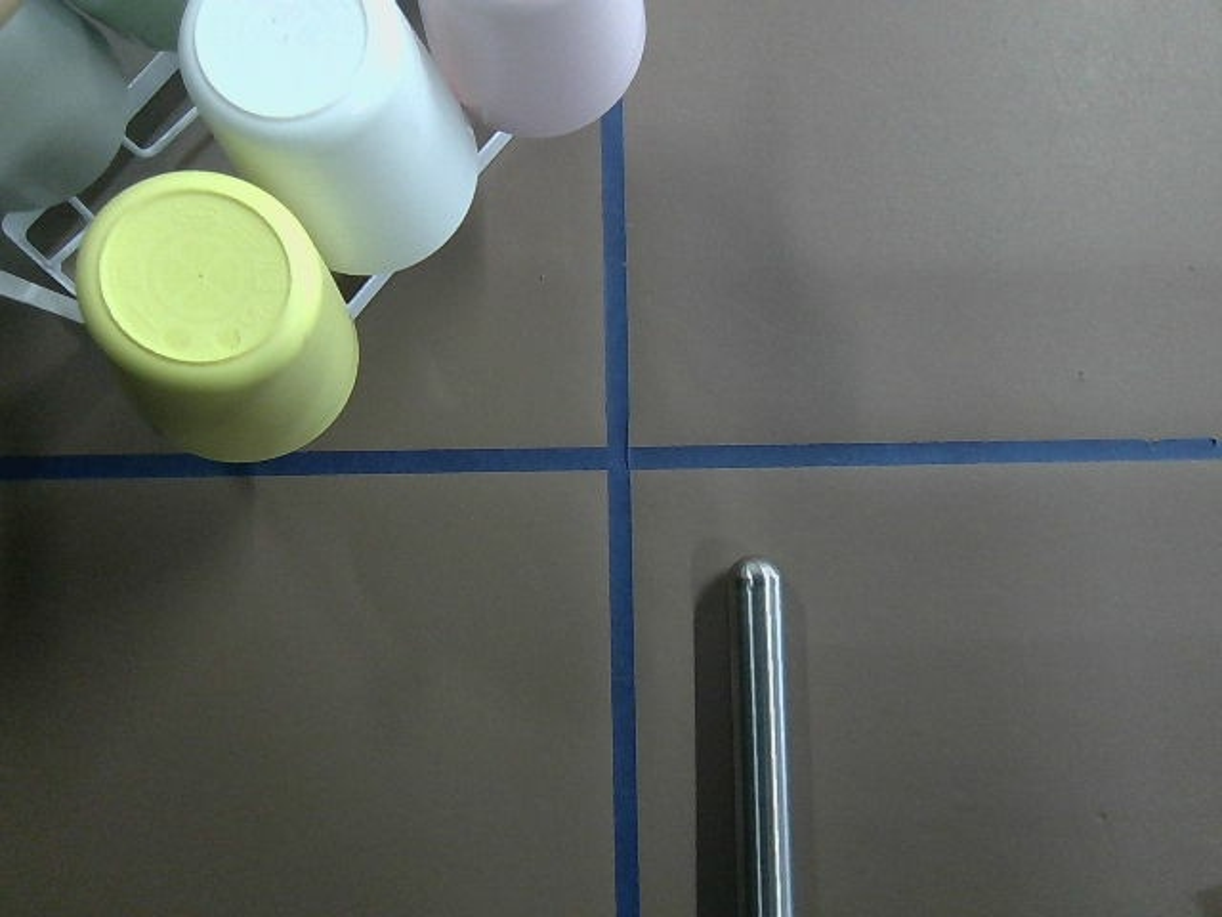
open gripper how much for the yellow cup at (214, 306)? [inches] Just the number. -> 2.3
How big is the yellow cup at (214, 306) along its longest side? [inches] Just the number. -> 3.6
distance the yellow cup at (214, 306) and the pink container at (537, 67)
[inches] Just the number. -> 4.8
